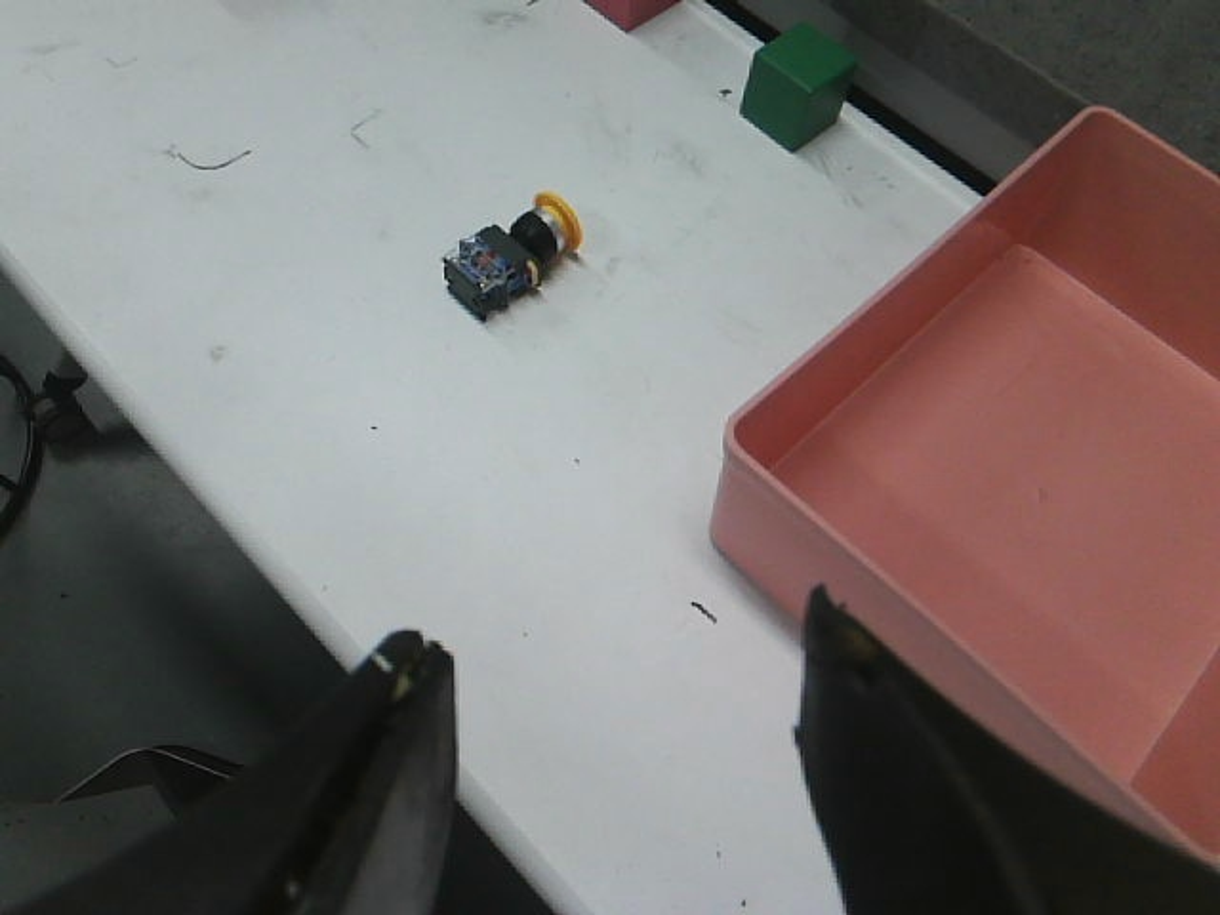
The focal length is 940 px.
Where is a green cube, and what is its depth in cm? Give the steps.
Position in the image: (803, 71)
Edges: (753, 56), (837, 112)
Size in the image = sqrt((837 - 753)**2 + (112 - 56)**2) = 101 px
Physical size ~ 6.6 cm
Depth = focal length * physical size / size in the image = 940 * 6.6 / 101 = 61.4 cm
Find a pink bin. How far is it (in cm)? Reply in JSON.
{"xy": [988, 458], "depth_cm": 50.6}
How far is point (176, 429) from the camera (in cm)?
47.5
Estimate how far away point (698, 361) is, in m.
0.528
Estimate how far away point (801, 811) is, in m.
0.413
